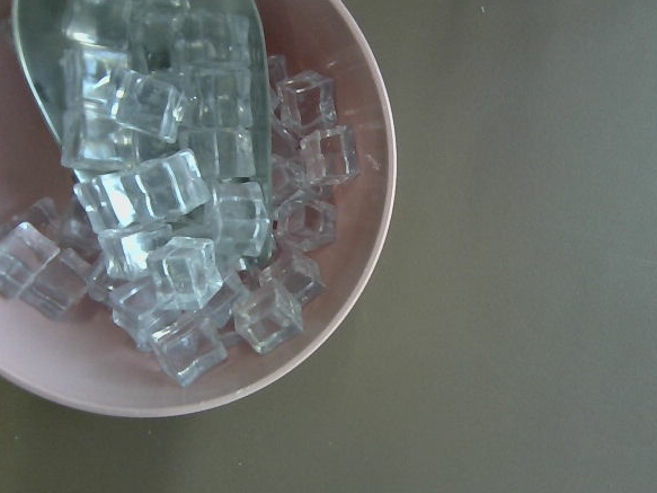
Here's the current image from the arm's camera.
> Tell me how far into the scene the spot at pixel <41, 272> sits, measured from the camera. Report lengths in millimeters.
Close to 236 millimeters.
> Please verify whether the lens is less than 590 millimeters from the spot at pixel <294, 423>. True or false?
true
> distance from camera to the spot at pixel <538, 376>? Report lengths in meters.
0.312 meters, roughly.
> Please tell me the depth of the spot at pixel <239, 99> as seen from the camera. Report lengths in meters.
It's roughly 0.211 meters from the lens.
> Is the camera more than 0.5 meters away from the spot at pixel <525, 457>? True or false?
false
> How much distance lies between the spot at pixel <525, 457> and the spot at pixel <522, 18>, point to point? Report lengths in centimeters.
Straight line: 25.8 centimeters.
